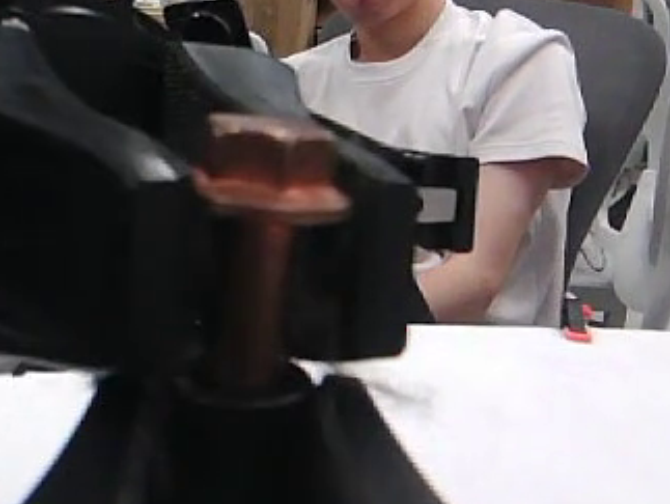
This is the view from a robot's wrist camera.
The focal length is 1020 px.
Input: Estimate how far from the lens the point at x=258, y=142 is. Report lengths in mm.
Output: 101 millimeters
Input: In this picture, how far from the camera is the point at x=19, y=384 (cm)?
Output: 55.1 centimeters
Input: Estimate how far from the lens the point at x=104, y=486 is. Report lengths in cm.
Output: 9.0 centimeters
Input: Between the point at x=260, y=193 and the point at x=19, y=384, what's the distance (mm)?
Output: 485 millimeters
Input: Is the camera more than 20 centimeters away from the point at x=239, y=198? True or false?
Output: False
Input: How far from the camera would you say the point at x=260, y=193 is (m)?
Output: 0.101 meters
